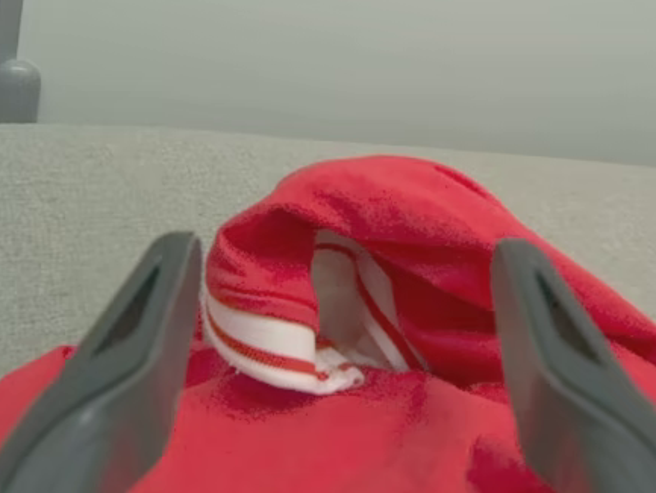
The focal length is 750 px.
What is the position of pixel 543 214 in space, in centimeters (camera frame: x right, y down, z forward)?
(13.6, -2.0, 46.4)

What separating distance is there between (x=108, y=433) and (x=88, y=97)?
673mm

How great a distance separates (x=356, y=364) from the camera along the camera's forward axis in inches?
7.98

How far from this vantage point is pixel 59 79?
26.52 inches

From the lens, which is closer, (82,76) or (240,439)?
(240,439)

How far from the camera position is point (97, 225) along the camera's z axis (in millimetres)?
337

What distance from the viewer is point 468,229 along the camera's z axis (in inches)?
7.25

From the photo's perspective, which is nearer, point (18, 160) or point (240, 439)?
point (240, 439)

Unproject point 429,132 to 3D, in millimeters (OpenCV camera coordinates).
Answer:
(120, -136, 875)

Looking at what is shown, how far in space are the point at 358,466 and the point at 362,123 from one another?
0.688 meters

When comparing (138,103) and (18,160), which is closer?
(18,160)

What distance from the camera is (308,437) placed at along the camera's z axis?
18.6 centimetres

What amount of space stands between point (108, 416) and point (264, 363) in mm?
116

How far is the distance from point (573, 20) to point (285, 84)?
13.81 inches

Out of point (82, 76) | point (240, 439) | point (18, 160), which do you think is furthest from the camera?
point (82, 76)

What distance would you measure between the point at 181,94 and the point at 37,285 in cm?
46.4

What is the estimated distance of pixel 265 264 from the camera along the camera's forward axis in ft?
0.631

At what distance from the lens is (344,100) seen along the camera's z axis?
2.643ft

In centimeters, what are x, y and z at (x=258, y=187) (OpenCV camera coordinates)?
(-3.9, -3.2, 40.0)

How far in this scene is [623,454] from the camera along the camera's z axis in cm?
7.3

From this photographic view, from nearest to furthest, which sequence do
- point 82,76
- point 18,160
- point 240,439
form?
point 240,439 < point 18,160 < point 82,76

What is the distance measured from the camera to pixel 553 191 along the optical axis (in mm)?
510

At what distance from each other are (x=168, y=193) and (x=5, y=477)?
1.015ft
